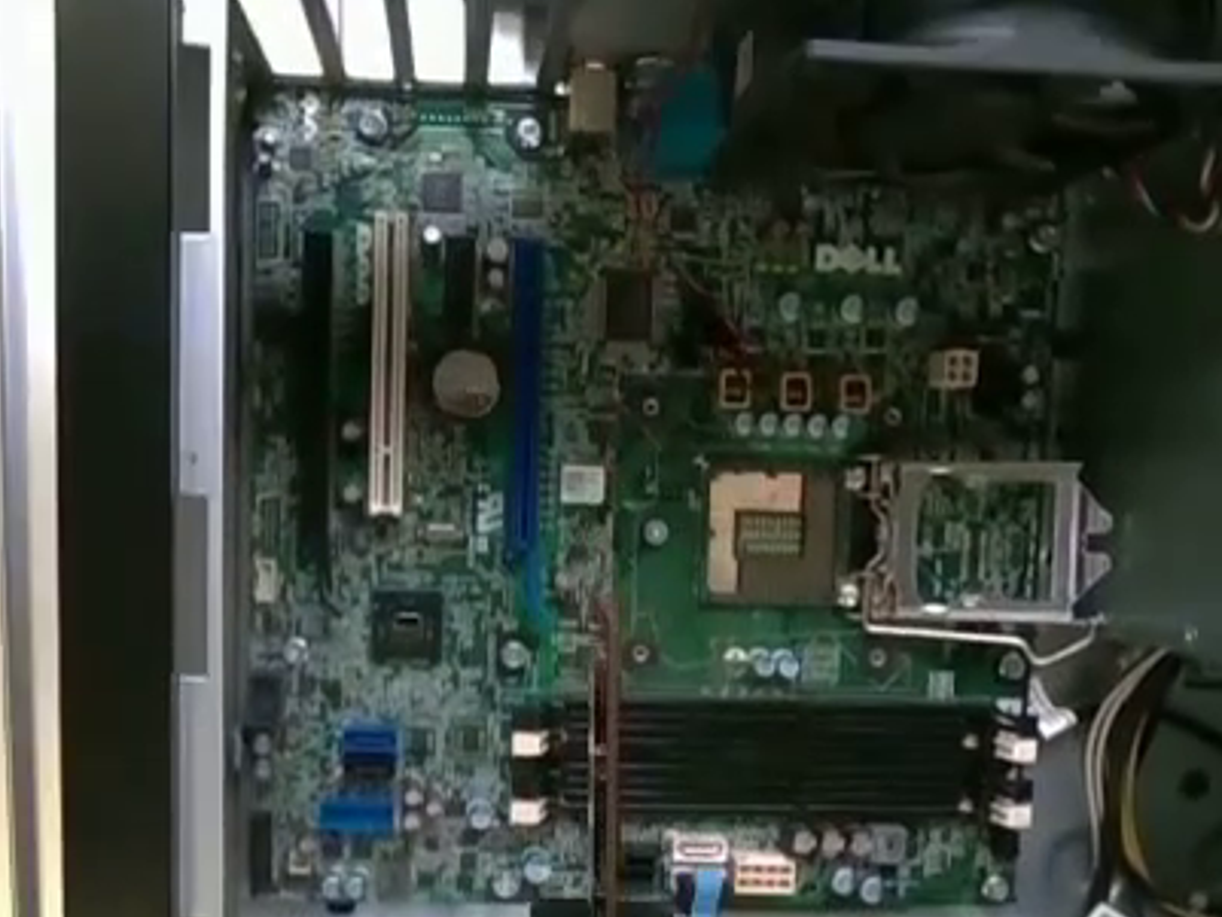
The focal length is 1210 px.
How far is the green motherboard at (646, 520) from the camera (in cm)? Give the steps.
True size ~ 20.9 cm
Opposite edges: (633, 878), (659, 184)
Apparent size = sqrt((659 - 633)**2 + (878 - 184)**2) = 694 px
Depth = focal length * true size / apparent size = 1210 * 20.9 / 694 = 36.4 cm
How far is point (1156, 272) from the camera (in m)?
0.333
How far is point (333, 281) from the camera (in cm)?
35.2
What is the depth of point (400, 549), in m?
0.366
